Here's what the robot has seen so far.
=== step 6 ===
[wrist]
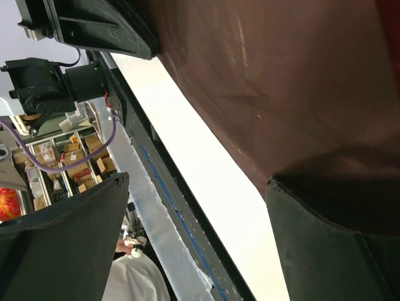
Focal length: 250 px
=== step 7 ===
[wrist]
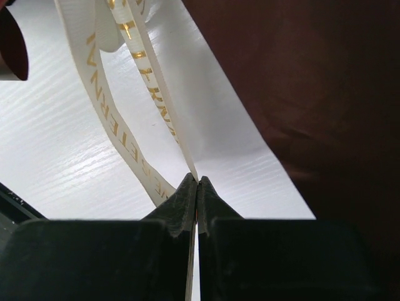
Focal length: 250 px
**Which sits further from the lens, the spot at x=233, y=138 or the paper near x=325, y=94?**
spot at x=233, y=138

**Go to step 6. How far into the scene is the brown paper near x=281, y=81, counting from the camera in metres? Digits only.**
0.114

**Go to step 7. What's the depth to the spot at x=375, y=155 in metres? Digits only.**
0.147

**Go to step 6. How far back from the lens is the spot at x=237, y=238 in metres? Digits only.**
0.222

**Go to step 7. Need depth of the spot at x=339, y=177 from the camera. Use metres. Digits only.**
0.160

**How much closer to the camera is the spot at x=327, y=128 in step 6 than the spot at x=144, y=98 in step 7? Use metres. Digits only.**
0.044

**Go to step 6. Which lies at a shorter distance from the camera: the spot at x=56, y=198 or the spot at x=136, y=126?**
spot at x=136, y=126

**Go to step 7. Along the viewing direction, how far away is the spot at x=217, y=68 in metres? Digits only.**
0.131

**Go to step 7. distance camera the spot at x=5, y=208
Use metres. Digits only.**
0.235

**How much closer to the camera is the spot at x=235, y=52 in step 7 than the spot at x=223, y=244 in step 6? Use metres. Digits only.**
0.133

